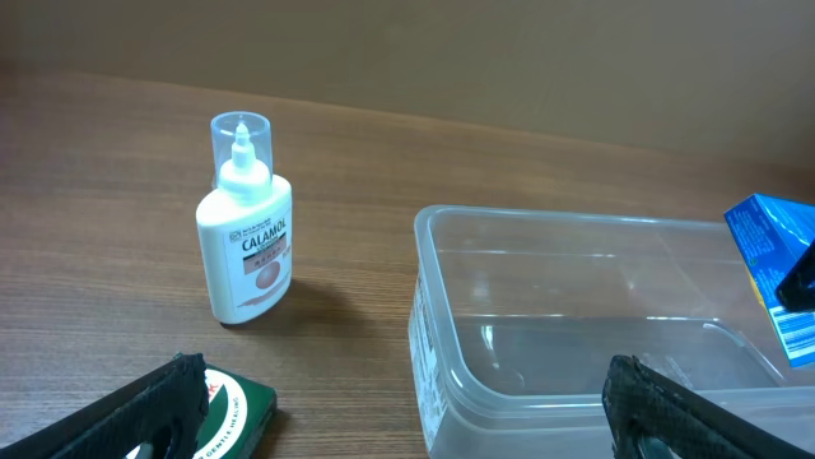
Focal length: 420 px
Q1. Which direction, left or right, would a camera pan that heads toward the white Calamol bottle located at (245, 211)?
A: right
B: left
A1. B

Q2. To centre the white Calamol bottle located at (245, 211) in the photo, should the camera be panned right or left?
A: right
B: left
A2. B

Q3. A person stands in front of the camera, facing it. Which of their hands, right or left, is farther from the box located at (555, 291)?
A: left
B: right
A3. B

